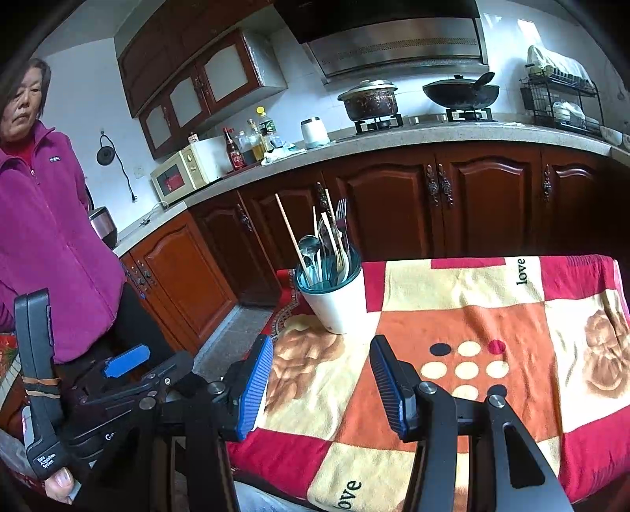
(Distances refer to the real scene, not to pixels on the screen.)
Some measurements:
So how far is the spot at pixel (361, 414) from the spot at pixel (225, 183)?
Around 104.4 centimeters.
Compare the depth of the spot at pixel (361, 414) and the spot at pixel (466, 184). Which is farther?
The farther one is the spot at pixel (466, 184).
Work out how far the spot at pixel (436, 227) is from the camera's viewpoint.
Depth: 79.4 centimeters.
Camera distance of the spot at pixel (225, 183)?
Its depth is about 98.5 centimeters.
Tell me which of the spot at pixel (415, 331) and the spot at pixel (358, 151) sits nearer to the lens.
Pretty sure it's the spot at pixel (415, 331).
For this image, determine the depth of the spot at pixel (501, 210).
That's 64.5 centimeters.
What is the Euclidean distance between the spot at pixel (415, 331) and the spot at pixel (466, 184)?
Roughly 57.6 centimeters in a straight line.
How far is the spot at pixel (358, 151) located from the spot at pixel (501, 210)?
They're about 54.6 centimeters apart.
